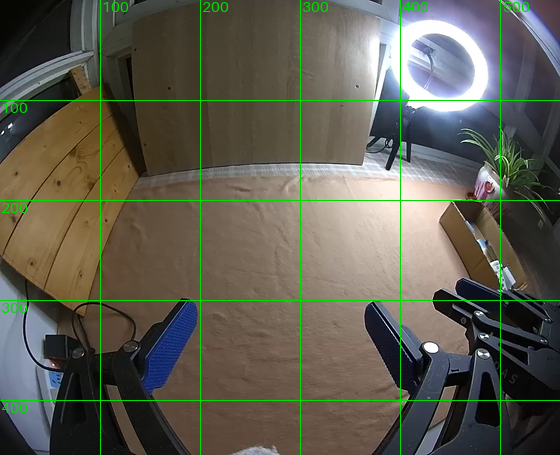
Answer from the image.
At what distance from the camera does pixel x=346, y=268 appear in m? Close to 0.322 meters.
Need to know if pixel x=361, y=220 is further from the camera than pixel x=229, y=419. yes
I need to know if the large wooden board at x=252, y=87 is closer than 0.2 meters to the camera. no
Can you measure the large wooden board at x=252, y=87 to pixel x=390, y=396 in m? Looks like 0.581 meters.
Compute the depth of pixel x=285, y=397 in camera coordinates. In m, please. That's 0.203 meters.
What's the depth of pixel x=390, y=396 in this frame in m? The camera is 0.197 meters from pixel x=390, y=396.
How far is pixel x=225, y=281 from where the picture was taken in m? 0.297 meters or so.
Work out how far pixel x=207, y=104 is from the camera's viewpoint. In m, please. I'd estimate 0.373 meters.
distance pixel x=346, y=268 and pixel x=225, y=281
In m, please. They're about 0.183 meters apart.
